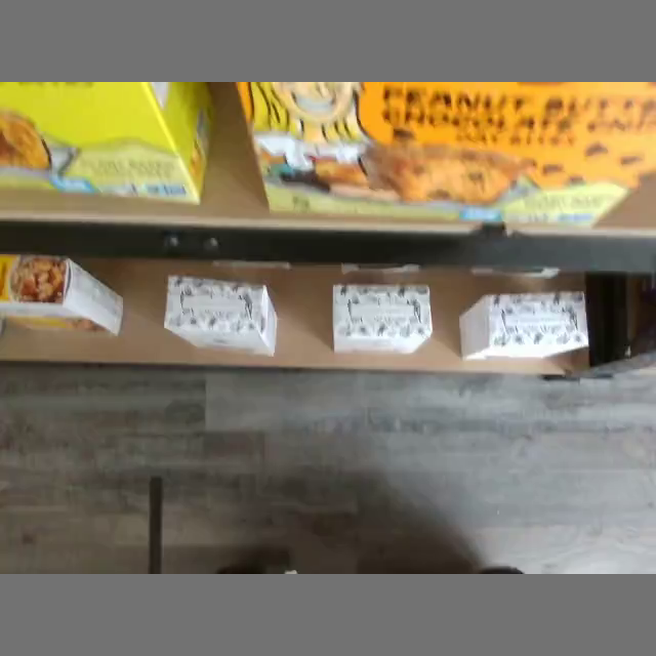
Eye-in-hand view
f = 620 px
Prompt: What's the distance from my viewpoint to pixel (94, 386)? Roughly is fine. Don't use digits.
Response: one hundred one centimetres

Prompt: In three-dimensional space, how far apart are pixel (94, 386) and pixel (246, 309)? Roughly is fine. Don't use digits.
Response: thirty-nine centimetres

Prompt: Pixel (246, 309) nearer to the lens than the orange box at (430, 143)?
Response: no

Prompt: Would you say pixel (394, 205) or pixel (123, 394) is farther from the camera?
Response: pixel (123, 394)

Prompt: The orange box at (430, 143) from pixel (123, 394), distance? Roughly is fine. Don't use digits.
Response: eighty-eight centimetres

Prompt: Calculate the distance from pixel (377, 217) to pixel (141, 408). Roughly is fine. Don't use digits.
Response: eighty centimetres

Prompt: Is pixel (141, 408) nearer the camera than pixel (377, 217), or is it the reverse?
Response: pixel (377, 217)

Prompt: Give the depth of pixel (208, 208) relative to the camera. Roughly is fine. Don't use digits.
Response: thirty centimetres

